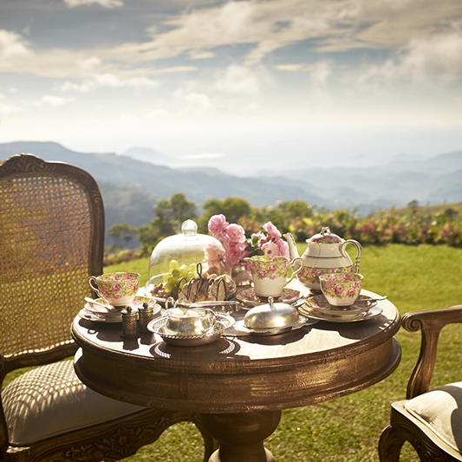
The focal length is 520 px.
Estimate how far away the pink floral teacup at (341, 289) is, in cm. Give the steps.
Edges: (320, 289), (361, 289)
Real span ~ 11.5 cm
Span in the image = 361 - 320 = 41 px
Distance from the camera = focal length * real span / span in the image = 520 * 11.5 / 41 = 145.9 cm
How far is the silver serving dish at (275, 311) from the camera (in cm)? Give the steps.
Edges: (244, 316), (299, 315)
Real span ~ 14.5 cm
Span in the image = sqrt((299 - 244)**2 + (316 - 315)**2) = 55 px
Distance from the camera = focal length * real span / span in the image = 520 * 14.5 / 55 = 137.1 cm
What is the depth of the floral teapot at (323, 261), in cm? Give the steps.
Edges: (289, 253), (361, 253)
Real span ~ 23.9 cm
Span in the image = 361 - 289 = 72 px
Distance from the camera = focal length * real span / span in the image = 520 * 23.9 / 72 = 172.6 cm
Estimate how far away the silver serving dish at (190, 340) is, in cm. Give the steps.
Edges: (146, 327), (232, 325)
Real span ~ 21.0 cm
Span in the image = sqrt((232 - 146)**2 + (327 - 325)**2) = 86 px
Distance from the camera = focal length * real span / span in the image = 520 * 21.0 / 86 = 127.0 cm
